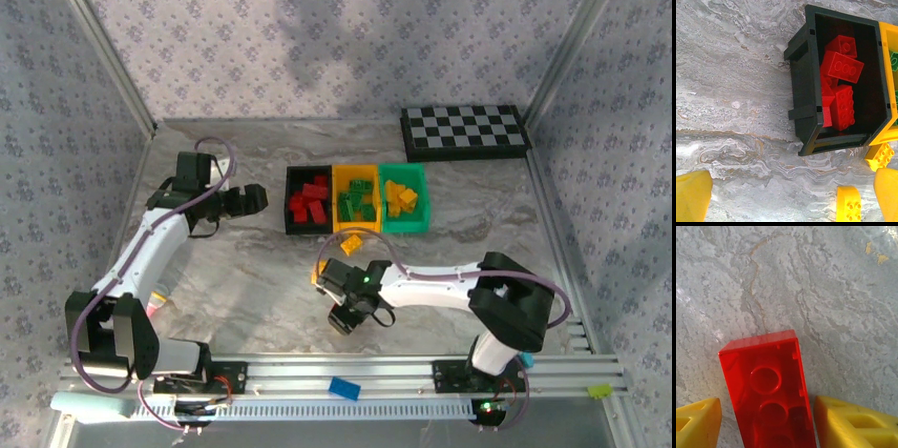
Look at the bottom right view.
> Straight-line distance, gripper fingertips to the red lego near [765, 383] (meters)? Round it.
Approximately 0.02 meters
